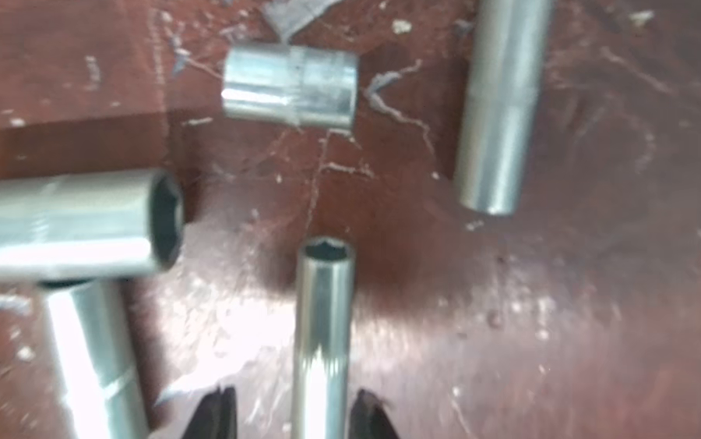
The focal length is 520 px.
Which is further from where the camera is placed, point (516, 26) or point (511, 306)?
point (511, 306)

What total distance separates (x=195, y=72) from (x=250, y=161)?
0.021 m

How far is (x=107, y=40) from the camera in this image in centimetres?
10.2

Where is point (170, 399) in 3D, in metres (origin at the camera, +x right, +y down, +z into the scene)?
(-0.045, 0.040, 0.134)

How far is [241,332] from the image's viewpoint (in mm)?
126

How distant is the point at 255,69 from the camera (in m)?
0.092

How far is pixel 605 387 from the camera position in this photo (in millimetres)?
129

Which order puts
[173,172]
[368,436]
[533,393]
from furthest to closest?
[533,393]
[173,172]
[368,436]

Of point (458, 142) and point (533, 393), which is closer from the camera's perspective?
point (458, 142)

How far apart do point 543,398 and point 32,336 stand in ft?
0.397

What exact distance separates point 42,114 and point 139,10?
0.032 meters

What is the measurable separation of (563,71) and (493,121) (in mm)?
19

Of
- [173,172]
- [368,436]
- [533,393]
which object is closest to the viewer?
[368,436]

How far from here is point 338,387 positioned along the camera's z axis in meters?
0.120

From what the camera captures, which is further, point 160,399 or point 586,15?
point 160,399

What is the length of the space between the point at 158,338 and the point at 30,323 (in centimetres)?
3.3

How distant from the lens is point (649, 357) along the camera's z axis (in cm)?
12.6

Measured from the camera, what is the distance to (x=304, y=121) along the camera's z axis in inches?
3.77

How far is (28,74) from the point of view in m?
0.104

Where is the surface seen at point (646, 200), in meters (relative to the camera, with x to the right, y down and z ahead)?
(0.058, -0.005, 0.114)

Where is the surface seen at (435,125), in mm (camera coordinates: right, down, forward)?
(17, -18, 108)

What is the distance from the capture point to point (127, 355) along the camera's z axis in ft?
0.393
